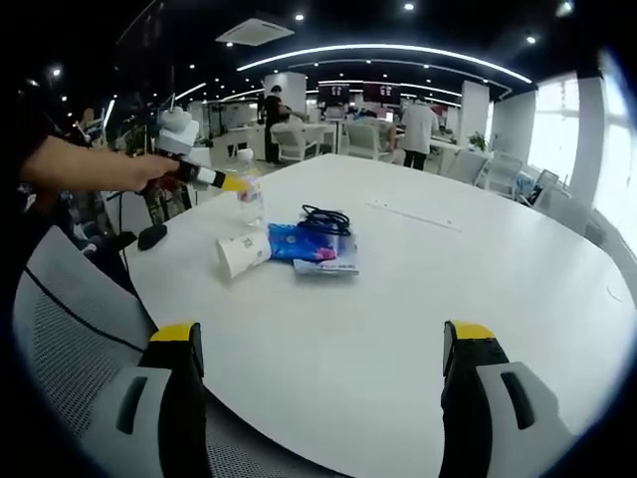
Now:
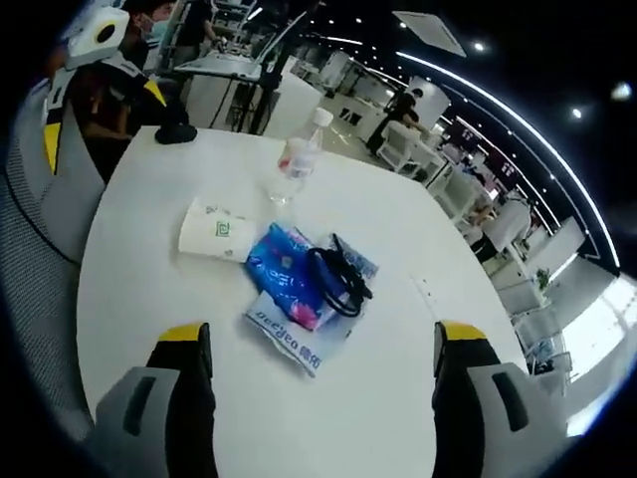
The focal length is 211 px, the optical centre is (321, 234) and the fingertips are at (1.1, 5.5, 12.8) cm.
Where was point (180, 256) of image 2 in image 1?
[232, 281]
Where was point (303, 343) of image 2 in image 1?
[336, 264]
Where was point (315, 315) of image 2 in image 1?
[329, 248]
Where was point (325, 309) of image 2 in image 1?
[332, 239]
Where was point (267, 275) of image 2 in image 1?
[288, 252]
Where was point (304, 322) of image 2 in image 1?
[327, 256]
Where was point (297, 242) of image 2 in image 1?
[290, 225]
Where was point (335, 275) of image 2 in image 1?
[322, 220]
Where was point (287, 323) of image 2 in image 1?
[319, 262]
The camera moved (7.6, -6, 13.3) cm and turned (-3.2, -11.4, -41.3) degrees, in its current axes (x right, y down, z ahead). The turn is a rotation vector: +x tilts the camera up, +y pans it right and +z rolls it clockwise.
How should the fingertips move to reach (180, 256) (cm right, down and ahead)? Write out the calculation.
Match in image 1: (232, 281)
Lens distortion: too large to triangulate
Depth ≈ 21.6 cm
Right of the camera ≈ -17.4 cm
Down from the camera ≈ 2.7 cm
From the fingertips = (right, down, depth) − fingertips = (-17.4, 2.7, 21.6) − (1.1, 5.5, 12.8) = (-18.5, -2.8, 8.8) cm
Would closing now pinch that exact spot? no
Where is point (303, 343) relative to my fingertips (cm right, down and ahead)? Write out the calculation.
Match in image 1: (336, 264)
Lens distortion: too large to triangulate
Depth ≈ 20.9 cm
Right of the camera ≈ -2.1 cm
Down from the camera ≈ 12.0 cm
From the fingertips = (right, down, depth) − fingertips = (-2.1, 12.0, 20.9) − (1.1, 5.5, 12.8) = (-3.2, 6.5, 8.1) cm
Would closing now pinch that exact spot? no
